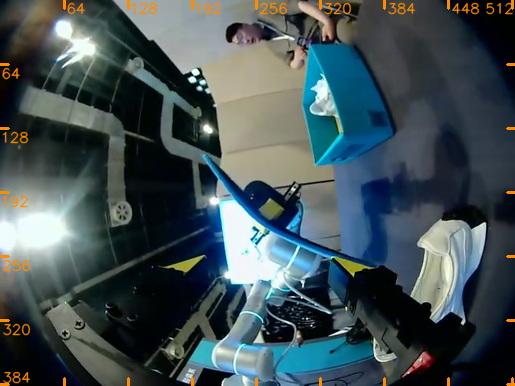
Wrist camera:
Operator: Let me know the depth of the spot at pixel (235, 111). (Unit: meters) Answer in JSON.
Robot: {"value_m": 2.25}
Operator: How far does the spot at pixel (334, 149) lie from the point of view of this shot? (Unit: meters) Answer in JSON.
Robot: {"value_m": 0.41}
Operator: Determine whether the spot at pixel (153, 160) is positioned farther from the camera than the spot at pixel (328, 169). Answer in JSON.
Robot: {"value": true}
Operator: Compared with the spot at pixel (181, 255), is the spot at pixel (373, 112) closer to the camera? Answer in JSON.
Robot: {"value": true}
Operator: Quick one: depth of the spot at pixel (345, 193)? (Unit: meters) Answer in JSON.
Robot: {"value_m": 0.73}
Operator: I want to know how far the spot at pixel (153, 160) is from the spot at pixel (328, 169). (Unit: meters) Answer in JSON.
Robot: {"value_m": 3.99}
